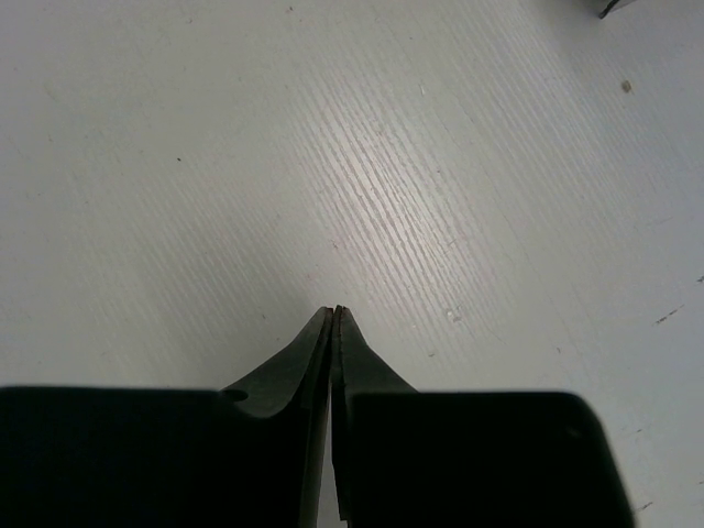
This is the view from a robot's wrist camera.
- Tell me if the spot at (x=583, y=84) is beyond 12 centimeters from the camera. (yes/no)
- Yes.
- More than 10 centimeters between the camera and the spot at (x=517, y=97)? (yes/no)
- Yes.
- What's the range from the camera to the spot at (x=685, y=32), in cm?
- ~23.4 centimeters.
